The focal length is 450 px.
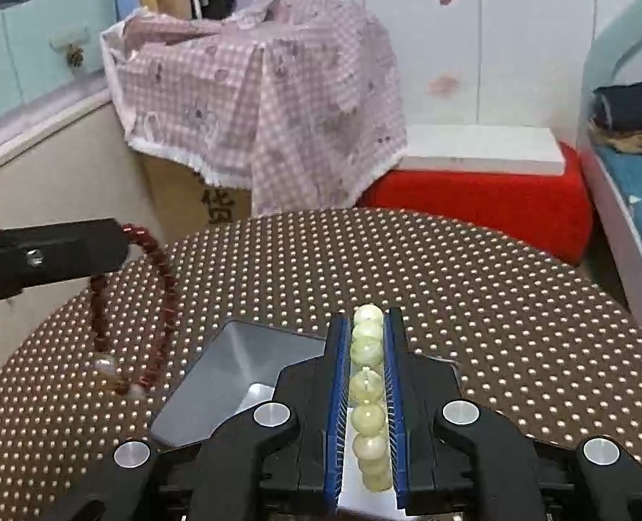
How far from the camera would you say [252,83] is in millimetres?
859

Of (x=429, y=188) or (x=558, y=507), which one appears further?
(x=429, y=188)

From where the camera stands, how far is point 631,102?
1058 mm

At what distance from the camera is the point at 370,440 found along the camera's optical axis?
11.4 cm

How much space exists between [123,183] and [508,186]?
3.560 feet

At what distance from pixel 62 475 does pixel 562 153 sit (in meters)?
1.567

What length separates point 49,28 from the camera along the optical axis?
844mm

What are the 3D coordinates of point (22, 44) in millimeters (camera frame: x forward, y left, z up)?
(785, 714, 475)

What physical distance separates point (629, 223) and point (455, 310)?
84.1 centimetres

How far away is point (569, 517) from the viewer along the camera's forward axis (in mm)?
59

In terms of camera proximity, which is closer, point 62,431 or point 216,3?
point 62,431

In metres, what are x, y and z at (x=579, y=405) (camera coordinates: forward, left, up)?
(0.252, -0.168, -0.101)

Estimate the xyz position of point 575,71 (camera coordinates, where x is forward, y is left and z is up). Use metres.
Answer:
(1.268, -0.873, 0.644)

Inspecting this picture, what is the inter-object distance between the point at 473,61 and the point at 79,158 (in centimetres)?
126.8

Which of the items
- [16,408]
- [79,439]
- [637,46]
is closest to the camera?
[79,439]

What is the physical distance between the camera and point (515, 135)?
4.557 feet

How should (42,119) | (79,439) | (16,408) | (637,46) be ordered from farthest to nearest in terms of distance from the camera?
(637,46) → (42,119) → (16,408) → (79,439)

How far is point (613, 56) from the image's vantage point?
1158 millimetres

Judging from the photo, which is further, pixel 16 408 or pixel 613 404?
pixel 16 408

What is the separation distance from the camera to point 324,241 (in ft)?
1.490

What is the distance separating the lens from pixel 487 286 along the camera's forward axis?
14.29 inches

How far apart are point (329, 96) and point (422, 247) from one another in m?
0.745

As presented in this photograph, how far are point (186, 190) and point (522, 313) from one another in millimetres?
981
